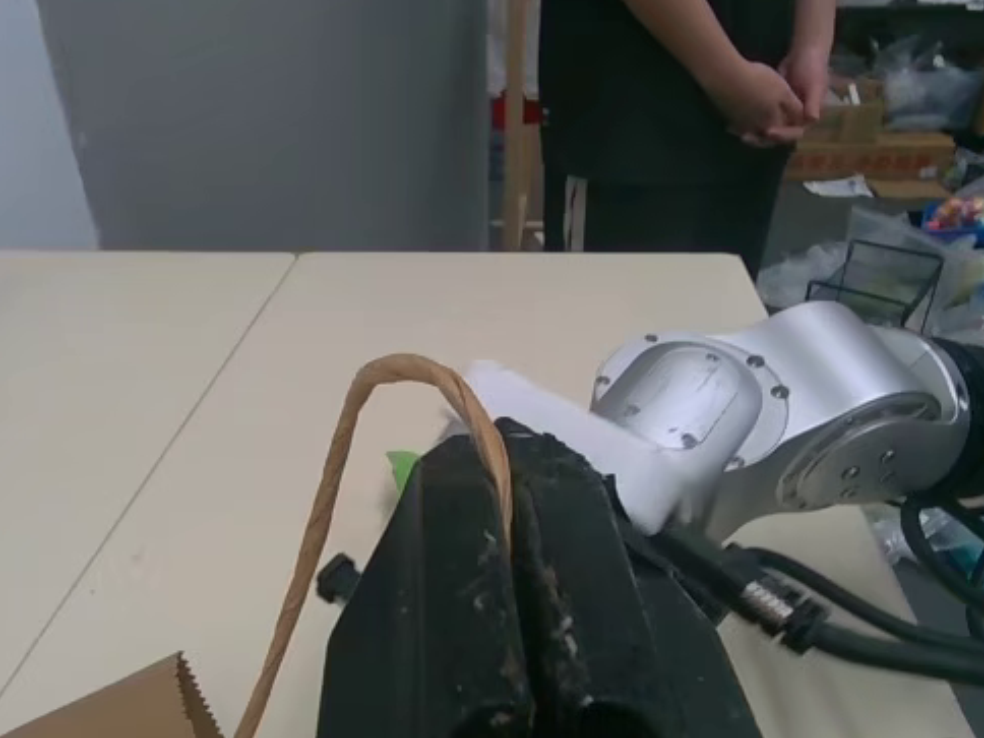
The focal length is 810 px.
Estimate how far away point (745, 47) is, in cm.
87.5
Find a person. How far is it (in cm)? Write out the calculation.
Position in the image: (673, 70)
Opposite edges: (540, 82), (827, 90)
Apparent size = sqrt((827 - 540)^2 + (90 - 82)^2) = 287 px
Physical size: about 32.4 cm
Distance = focal length * physical size / apparent size = 810 * 32.4 / 287 = 91.4 cm
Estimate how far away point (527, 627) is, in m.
0.065
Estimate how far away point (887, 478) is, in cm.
24.9
